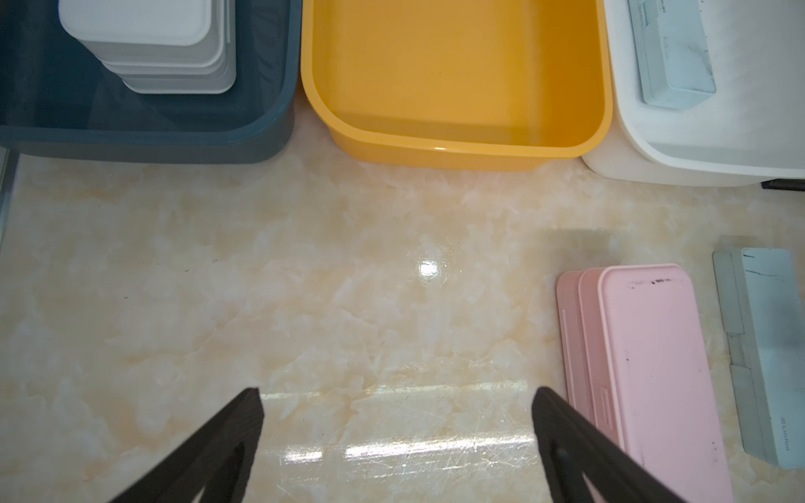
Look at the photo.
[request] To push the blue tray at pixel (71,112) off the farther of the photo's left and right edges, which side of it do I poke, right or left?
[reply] left
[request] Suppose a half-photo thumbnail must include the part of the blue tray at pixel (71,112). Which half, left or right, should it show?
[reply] left
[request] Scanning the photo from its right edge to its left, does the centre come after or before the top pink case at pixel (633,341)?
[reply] after
